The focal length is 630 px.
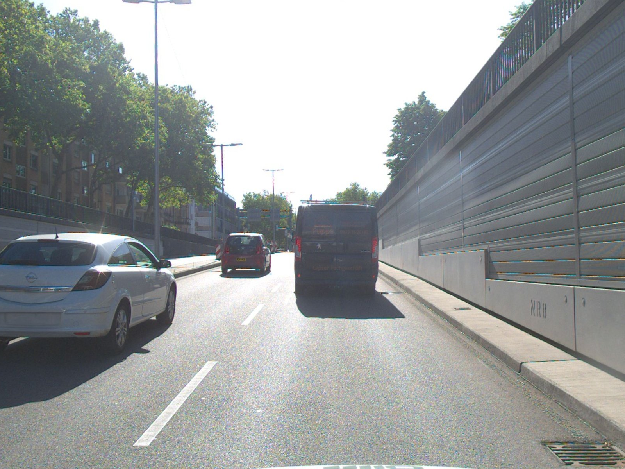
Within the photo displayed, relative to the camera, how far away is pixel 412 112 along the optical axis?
66356 mm

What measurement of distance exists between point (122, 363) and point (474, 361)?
13.8 feet

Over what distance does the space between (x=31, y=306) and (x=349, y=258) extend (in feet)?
28.6

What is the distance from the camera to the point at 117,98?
48582 millimetres

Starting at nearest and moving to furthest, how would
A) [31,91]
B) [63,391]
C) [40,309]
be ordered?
[63,391] → [40,309] → [31,91]

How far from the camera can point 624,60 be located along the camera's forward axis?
5.95 metres

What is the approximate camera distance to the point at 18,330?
22.0ft

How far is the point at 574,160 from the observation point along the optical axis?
7119mm

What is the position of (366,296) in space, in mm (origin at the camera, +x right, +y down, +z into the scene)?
(1350, 1469, 15761)

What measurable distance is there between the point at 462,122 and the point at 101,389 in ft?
33.7

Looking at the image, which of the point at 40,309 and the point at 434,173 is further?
the point at 434,173

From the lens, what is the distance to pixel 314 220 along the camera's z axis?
14.6 metres

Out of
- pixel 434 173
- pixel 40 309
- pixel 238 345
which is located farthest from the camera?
pixel 434 173

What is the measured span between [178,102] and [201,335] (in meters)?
63.9

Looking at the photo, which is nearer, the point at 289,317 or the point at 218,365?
the point at 218,365

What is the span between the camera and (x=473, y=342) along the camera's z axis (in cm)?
892

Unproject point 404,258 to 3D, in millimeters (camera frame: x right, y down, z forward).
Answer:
(3304, 825, 22572)

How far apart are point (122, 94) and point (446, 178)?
40110mm

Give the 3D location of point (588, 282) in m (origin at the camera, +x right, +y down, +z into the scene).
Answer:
(3.04, 0.51, 6.83)

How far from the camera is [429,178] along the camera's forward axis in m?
17.2

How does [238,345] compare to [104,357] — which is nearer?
[104,357]

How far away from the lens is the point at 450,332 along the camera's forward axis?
9.78 metres

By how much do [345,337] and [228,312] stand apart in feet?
11.5
